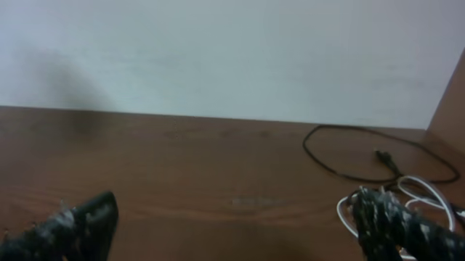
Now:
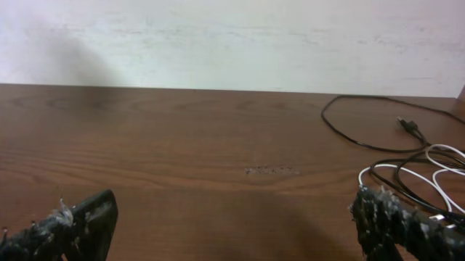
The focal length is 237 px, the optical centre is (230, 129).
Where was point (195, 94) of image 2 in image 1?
[182, 121]
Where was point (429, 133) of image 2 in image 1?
[401, 164]
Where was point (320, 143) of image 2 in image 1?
[301, 172]
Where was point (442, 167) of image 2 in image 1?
[413, 198]
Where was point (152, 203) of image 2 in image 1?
[134, 234]
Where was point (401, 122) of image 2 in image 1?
[377, 153]
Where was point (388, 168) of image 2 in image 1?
hidden
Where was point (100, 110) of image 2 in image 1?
[86, 135]
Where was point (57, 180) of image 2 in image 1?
[35, 210]
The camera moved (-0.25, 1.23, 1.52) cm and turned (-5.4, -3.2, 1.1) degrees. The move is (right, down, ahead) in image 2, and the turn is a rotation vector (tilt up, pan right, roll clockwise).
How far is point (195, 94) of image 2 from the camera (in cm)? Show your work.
Same point in image 1: (182, 121)
Lens distortion: small
Without the rotation = (182, 121) rotated by (5.4, 3.2, -1.1) degrees = (195, 99)
Disparity in y = 99 - 94 = 5 px, too small to triangulate
Depth by eye ≈ 59.1 cm
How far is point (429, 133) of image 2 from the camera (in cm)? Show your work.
Same point in image 1: (401, 164)
Lens distortion: small
Without the rotation = (401, 164) rotated by (5.4, 3.2, -1.1) degrees = (421, 139)
Disparity in x = 421 - 429 = -8 px, too small to triangulate
Depth by eye ≈ 45.1 cm
